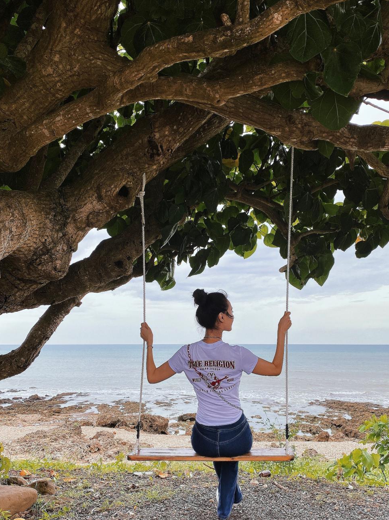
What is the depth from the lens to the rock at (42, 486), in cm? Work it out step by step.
Edge pixels: (29, 486), (56, 486)
Real size across the line of sight ≈ 22.2 cm
Size in pixels = 56 − 29 = 27 px
Focal length ≈ 440 px
Depth = focal length × real size / size in pixels = 440 × 22.2 / 27 = 361.8 cm
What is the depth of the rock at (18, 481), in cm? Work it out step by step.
Edge pixels: (6, 481), (27, 483)
Real size across the line of sight ≈ 18.4 cm
Size in pixels = √((27 − 6)² + (483 − 481)²) = 21 px
Depth = focal length × real size / size in pixels = 440 × 18.4 / 21 = 385.5 cm
